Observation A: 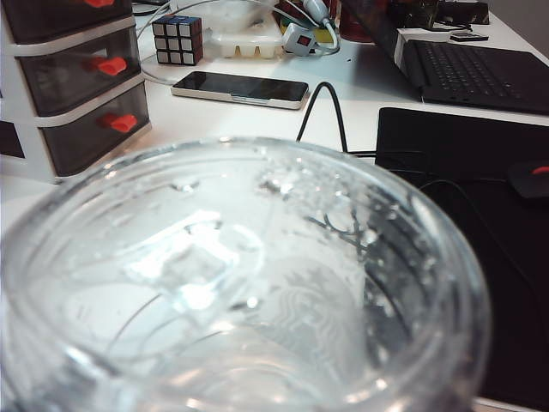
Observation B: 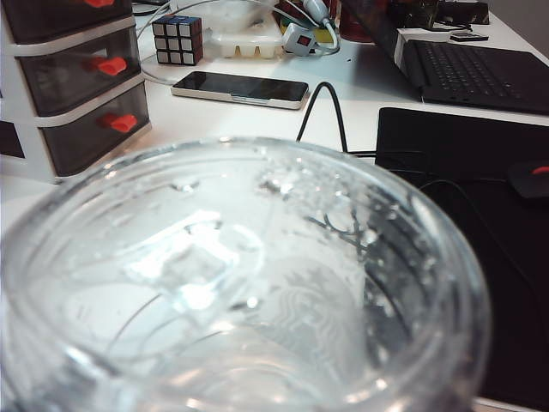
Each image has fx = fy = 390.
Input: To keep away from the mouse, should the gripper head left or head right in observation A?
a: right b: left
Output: b
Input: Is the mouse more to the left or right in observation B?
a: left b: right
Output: b
